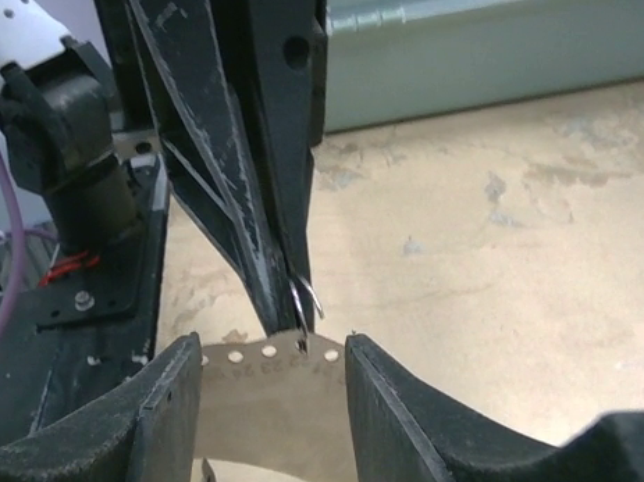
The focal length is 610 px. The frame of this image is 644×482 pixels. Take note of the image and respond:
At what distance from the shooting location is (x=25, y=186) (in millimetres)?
404

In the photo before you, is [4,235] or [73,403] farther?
[4,235]

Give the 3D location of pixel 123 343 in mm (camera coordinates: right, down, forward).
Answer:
(-129, 66, 385)

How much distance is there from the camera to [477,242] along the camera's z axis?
42.3 cm

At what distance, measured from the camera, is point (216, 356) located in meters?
0.172

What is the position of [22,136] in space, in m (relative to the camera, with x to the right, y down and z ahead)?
(-0.192, -0.067, 0.372)

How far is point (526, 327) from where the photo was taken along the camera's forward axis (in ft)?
1.172

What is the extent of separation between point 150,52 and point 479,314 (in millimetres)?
265

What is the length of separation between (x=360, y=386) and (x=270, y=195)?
0.229ft

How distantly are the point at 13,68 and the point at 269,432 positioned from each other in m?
0.303

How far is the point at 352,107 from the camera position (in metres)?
0.549

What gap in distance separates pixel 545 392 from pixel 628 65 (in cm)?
36.5

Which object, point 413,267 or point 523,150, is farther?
point 523,150

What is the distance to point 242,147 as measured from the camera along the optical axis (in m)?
0.165

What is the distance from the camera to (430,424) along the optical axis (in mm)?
84

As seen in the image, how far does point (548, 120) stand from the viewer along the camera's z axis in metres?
0.537

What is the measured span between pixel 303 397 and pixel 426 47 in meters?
0.406

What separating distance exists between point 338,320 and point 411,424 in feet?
0.982

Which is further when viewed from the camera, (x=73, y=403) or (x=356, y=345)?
(x=73, y=403)

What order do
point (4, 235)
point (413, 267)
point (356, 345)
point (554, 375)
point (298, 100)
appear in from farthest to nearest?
point (4, 235) > point (413, 267) > point (554, 375) > point (298, 100) > point (356, 345)

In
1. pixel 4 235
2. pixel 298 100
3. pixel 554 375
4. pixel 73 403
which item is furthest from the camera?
pixel 4 235

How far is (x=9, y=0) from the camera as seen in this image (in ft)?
1.216

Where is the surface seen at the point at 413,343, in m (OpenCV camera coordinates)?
(0.053, 0.060, 0.359)
